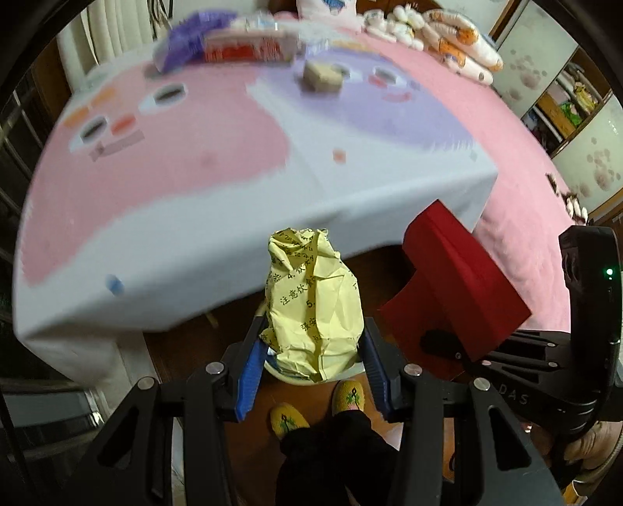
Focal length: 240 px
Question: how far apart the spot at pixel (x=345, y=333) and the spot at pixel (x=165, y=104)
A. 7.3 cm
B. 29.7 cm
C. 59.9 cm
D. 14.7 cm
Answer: B

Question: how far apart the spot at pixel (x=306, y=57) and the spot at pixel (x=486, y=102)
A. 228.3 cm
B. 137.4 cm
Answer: B

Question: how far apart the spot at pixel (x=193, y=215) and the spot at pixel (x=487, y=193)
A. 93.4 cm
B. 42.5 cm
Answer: B

